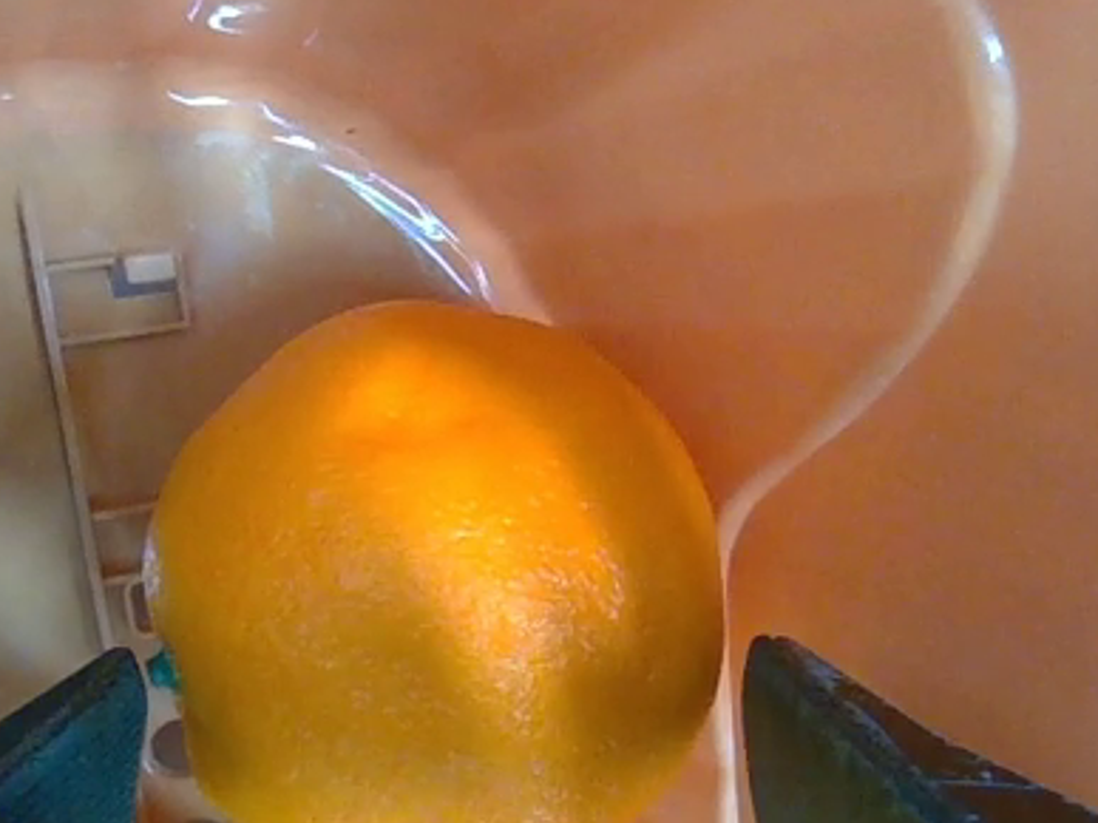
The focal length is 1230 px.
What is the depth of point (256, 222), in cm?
17.9
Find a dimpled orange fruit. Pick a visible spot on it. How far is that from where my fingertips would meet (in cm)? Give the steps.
Where the fingertips would meet: at (451, 671), depth ≈ 14.9 cm
Dimpled orange fruit: at (435, 597), depth ≈ 12.6 cm
Forward = object depth - fingertip depth = 12.6 - 14.9 = -2.3 cm
Right of the fingertips ≈ -0.2 cm
Down from the fingertips ≈ -1.1 cm
Total distance = sqrt(forward^2 + right^2 + down^2) = sqrt((-2.3)^2 + (-0.2)^2 + (-1.1)^2) = 2.6 cm
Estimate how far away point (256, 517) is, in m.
0.131
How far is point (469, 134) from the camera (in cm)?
16.2
